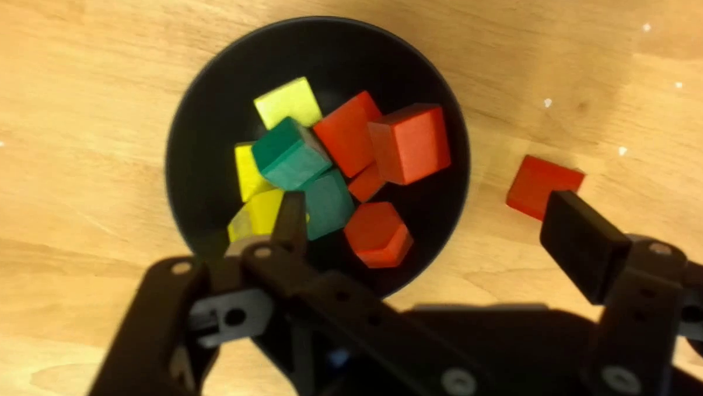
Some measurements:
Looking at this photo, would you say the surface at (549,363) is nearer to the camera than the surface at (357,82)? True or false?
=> true
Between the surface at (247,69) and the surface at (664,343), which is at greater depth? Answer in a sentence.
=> The surface at (247,69) is further.
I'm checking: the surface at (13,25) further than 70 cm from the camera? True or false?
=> false
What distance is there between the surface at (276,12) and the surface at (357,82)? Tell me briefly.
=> Close to 7.3 cm.
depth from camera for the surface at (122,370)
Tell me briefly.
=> 7.5 cm from the camera.
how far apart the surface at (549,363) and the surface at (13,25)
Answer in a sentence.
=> I'd say 35.8 cm.
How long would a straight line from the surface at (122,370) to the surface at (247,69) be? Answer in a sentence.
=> It's about 21.1 cm.
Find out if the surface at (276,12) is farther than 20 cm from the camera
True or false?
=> true
